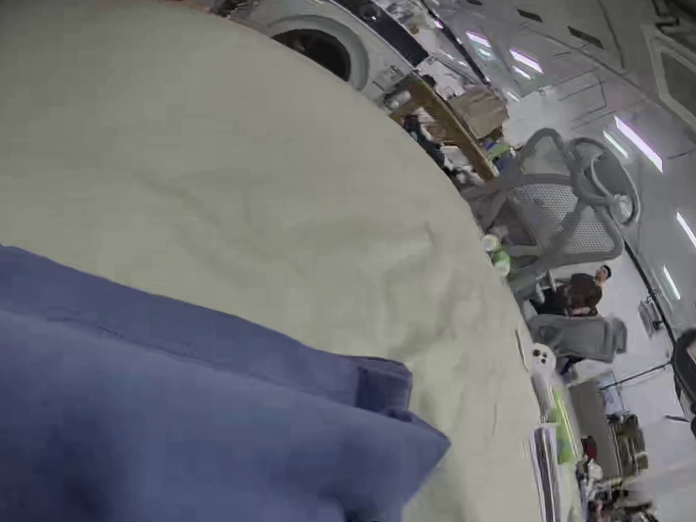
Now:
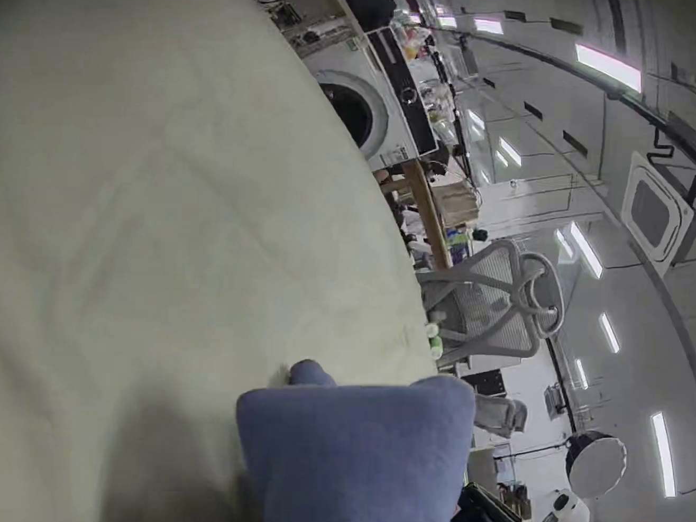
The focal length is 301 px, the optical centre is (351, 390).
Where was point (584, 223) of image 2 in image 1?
[628, 116]
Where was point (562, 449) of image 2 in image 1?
[667, 369]
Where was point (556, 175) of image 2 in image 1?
[581, 73]
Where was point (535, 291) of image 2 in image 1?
[598, 176]
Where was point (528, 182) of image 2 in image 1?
[556, 87]
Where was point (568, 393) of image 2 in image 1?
[662, 306]
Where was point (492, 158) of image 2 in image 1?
[512, 75]
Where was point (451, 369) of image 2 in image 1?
[532, 293]
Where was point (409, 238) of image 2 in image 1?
[455, 172]
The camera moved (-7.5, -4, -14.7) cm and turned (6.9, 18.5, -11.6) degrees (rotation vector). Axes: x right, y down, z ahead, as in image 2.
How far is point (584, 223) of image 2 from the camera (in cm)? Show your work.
Match in image 1: (628, 116)
Lens distortion: too large to triangulate
Estimated depth ≈ 524.9 cm
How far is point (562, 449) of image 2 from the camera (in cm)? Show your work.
Match in image 1: (667, 369)
Lens distortion: too large to triangulate
Estimated depth ≈ 546.2 cm
